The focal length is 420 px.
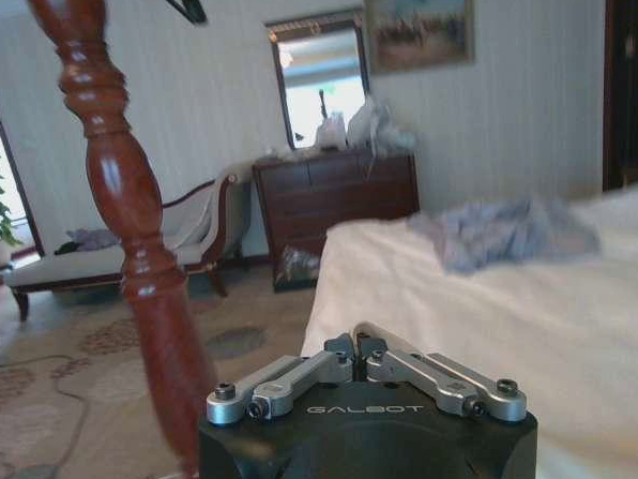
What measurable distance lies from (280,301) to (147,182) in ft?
7.402

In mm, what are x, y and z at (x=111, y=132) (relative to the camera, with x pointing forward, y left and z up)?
(515, 250, 129)

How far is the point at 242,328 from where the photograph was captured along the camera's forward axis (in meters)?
2.417

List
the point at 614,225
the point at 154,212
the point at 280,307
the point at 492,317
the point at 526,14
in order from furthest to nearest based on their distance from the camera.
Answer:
the point at 526,14 → the point at 280,307 → the point at 614,225 → the point at 492,317 → the point at 154,212

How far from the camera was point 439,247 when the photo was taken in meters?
1.137

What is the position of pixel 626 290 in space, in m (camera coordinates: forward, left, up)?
(0.768, -0.576, -0.096)

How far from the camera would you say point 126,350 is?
236.4 cm

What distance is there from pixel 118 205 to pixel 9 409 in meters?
1.986

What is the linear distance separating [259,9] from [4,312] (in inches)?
124.62

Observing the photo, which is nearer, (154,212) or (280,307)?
(154,212)

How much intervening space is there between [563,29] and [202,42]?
2759 millimetres

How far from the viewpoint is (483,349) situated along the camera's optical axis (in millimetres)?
641

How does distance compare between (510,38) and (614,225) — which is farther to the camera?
(510,38)

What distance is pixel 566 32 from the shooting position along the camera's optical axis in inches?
124.09

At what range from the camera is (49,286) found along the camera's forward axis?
10.180 ft

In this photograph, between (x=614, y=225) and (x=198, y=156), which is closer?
(x=614, y=225)

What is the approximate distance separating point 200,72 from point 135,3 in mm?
689

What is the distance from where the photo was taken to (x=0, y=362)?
2467mm

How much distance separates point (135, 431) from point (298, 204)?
1860 millimetres

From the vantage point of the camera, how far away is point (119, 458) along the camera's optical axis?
1.478 meters

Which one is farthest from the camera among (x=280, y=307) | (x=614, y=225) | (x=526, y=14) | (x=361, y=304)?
(x=526, y=14)

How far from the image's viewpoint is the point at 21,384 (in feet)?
7.057

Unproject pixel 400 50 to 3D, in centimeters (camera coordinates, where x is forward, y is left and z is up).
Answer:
(325.4, -63.1, 145.1)
